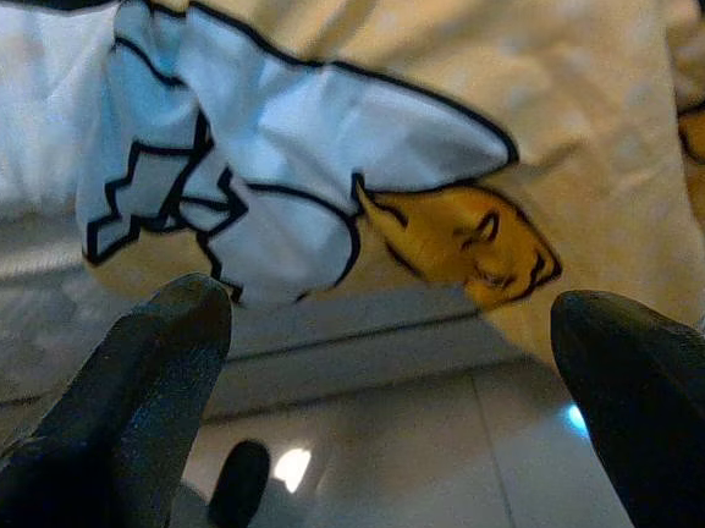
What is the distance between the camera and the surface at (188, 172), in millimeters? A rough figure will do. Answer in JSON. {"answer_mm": 249}
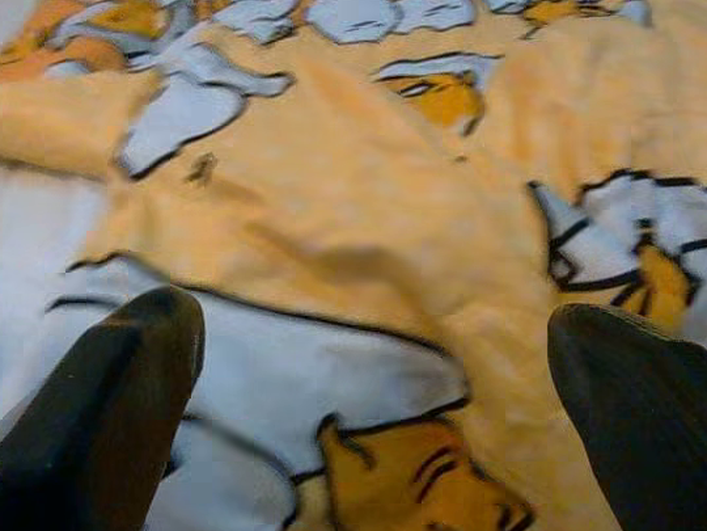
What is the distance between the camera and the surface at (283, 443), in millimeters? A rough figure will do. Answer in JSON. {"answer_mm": 277}
